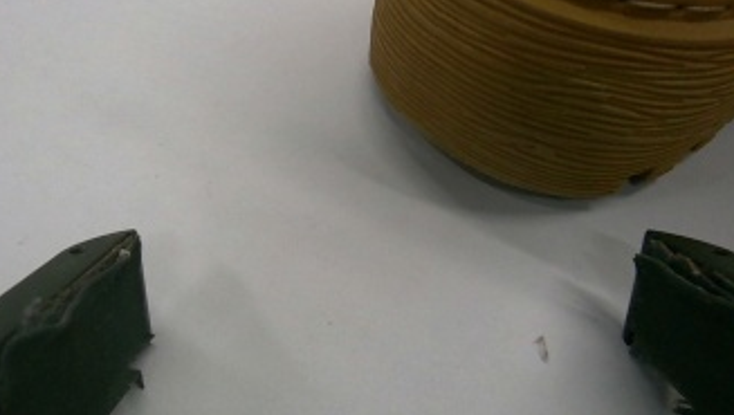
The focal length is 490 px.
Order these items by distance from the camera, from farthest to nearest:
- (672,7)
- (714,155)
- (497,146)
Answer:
1. (714,155)
2. (497,146)
3. (672,7)

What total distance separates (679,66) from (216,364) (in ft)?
0.322

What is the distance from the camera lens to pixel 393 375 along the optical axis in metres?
0.091

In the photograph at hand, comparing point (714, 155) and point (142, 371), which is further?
point (714, 155)

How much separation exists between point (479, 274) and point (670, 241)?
0.036 metres

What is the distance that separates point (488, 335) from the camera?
9.7cm

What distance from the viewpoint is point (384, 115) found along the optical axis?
0.133 metres

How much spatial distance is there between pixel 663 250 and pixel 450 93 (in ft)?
0.159

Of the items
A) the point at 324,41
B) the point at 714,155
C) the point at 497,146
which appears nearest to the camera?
the point at 497,146

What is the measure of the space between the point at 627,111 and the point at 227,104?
9.6 centimetres

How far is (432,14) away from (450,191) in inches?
1.60

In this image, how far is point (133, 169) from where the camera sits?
0.389 ft

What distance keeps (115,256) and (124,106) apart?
7.4 centimetres

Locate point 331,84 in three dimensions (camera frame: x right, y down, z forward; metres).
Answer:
(-0.010, -0.035, 0.140)

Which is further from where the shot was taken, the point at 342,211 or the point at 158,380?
the point at 342,211

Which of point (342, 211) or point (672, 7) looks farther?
point (342, 211)

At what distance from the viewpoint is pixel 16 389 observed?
0.169ft

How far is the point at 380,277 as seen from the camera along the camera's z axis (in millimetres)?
104

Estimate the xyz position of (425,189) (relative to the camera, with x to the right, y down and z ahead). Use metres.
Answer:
(0.014, -0.004, 0.118)

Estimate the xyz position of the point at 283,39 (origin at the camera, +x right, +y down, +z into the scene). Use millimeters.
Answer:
(-26, -52, 152)

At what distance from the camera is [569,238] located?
111 mm

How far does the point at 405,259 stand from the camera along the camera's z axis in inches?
4.18

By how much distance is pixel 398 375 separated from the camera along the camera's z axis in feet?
0.299
